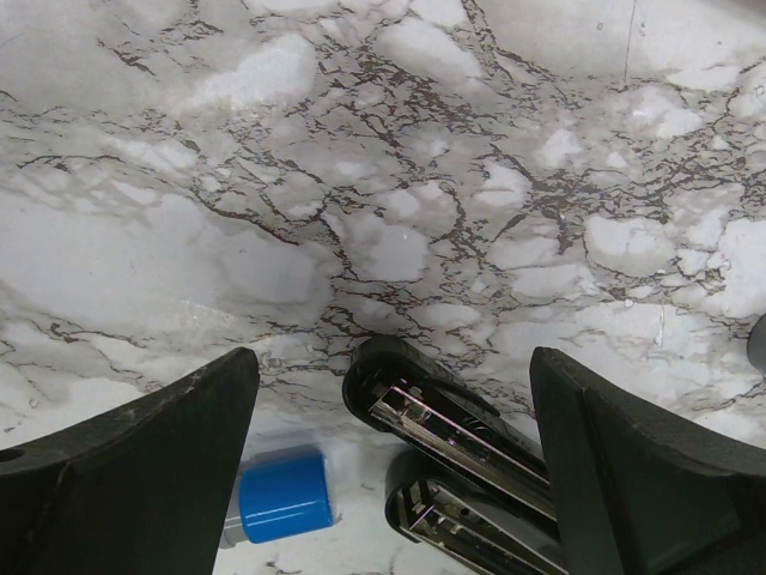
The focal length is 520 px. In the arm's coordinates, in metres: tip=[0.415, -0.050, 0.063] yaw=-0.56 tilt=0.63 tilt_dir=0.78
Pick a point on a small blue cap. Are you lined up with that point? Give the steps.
Small blue cap: at (284, 488)
Going straight down, the gripper lands at: (380, 311)
Offset right in the image ≈ -0.038 m
Offset up in the image ≈ -0.060 m
Image right, in the arm's axes = (cos(yaw), sin(yaw)) = (cos(-0.56), sin(-0.56)) = (0.847, -0.531)
Image up, in the arm's axes = (-sin(yaw), cos(yaw)) = (0.531, 0.847)
Move = offset right · image right + offset up · image up = -0.038 · (0.847, -0.531) + (-0.060) · (0.531, 0.847) = (-0.064, -0.031) m
New position = tip + move = (0.415, -0.050) + (-0.064, -0.031) = (0.351, -0.081) m
Distance to move = √((-0.064)² + (-0.031)²) = 0.071 m
Lined up (within 0.02 m)? 0.071 ≥ 0.02, so no
